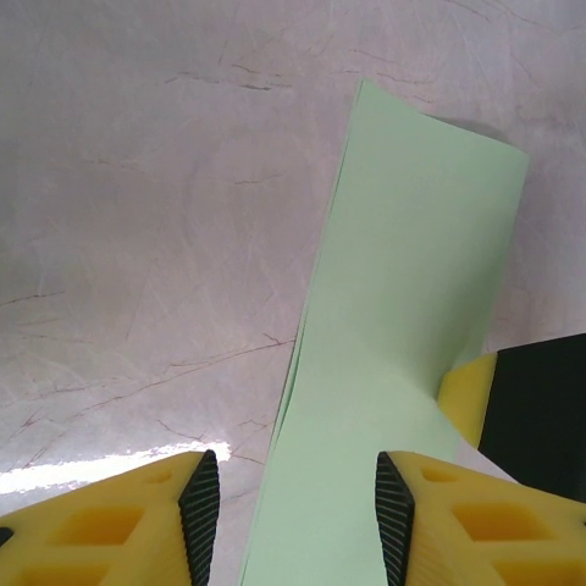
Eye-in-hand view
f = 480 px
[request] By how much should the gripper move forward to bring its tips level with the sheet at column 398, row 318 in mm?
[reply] 102
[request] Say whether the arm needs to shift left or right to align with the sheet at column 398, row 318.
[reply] right
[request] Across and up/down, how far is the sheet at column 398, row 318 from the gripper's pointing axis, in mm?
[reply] right 42 and down 21
